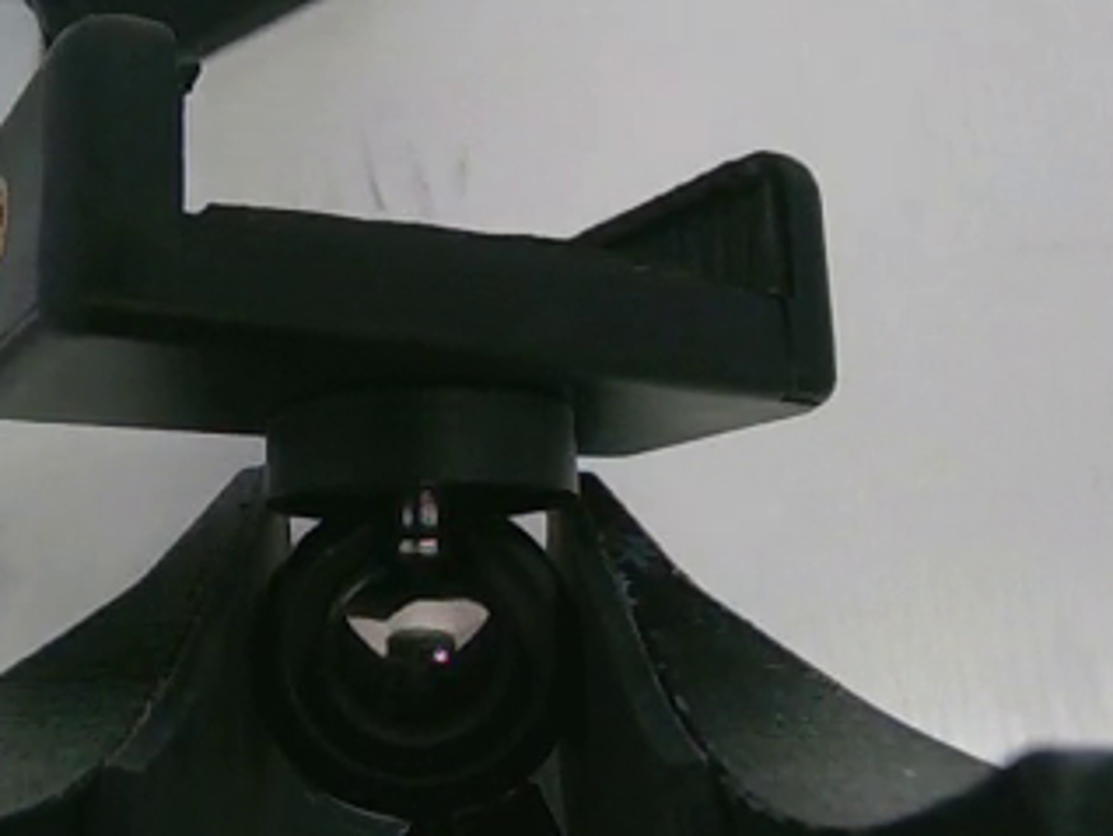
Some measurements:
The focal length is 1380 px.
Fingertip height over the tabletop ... 145 mm
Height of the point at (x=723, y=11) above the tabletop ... 0 mm
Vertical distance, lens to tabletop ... 292 mm
